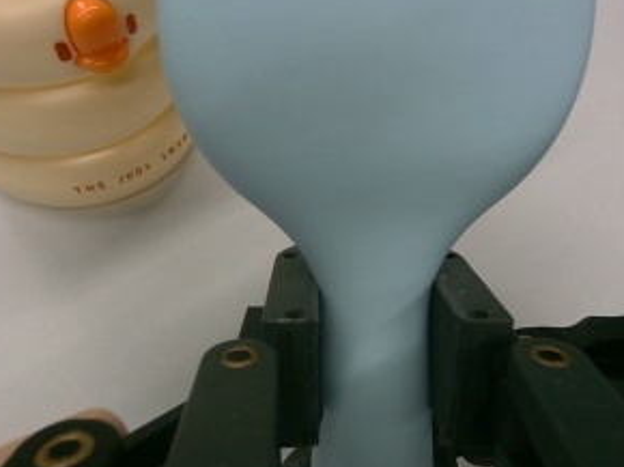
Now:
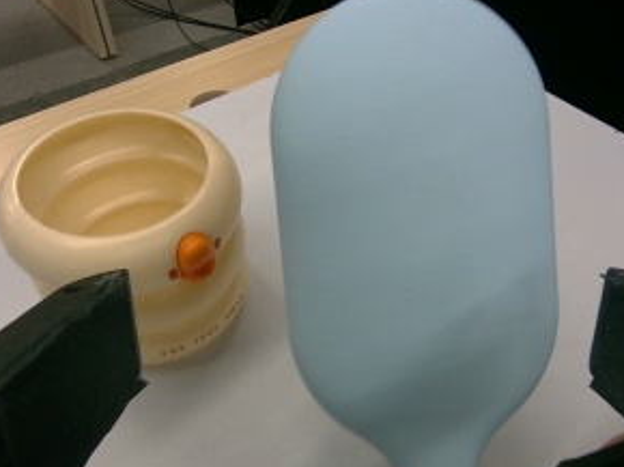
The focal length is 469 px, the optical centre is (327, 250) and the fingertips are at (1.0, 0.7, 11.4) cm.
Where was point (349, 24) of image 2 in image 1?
out of view
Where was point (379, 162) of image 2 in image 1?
out of view
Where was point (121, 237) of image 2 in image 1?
out of view
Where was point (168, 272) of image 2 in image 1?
[55, 45]
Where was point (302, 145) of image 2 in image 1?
out of view
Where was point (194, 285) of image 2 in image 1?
[108, 90]
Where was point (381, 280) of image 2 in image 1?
out of view
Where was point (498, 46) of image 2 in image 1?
out of view
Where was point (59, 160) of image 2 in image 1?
out of view
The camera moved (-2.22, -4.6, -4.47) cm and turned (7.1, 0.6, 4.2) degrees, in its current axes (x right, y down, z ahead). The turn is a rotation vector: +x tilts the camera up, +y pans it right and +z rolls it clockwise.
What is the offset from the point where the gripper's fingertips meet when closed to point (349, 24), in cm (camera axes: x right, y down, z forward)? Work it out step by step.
Match in image 1: out of view, so can't triangulate
Depth by eye ~ 11.5 cm
Right of the camera = (x - centre x) * depth / focal length = (349 - 327) * 11.5 / 469 = 0.5 cm
Down from the camera = (y - centre y) * depth / focal length = (24 - 250) * 11.5 / 469 = -5.5 cm
Offset = (right, down, depth) - fingertips = (0.5, -5.5, 11.5) - (1.0, 0.7, 11.4) = (-0.5, -6.2, 0.1) cm
Between the fingers? no
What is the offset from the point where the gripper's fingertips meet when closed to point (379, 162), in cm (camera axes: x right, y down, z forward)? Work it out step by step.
Match in image 1: out of view, so can't triangulate
Depth by eye ~ 11.3 cm
Right of the camera = (x - centre x) * depth / focal length = (379 - 327) * 11.3 / 469 = 1.3 cm
Down from the camera = (y - centre y) * depth / focal length = (162 - 250) * 11.3 / 469 = -2.1 cm
Offset = (right, down, depth) - fingertips = (1.3, -2.1, 11.3) - (1.0, 0.7, 11.4) = (0.3, -2.8, -0.1) cm
Between the fingers? no
